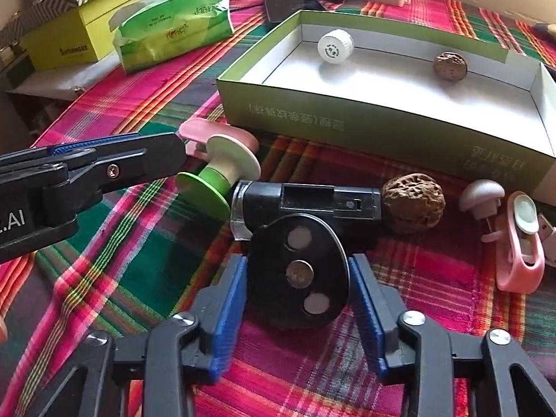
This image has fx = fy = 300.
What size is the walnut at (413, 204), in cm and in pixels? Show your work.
Real size ≈ 2.6 cm
Endpoints: (406, 174), (420, 231)
Apparent size = √((420 - 406)² + (231 - 174)²) = 59 px
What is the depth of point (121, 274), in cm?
13.1
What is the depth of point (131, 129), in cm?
21.0
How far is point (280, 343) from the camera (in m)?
0.11
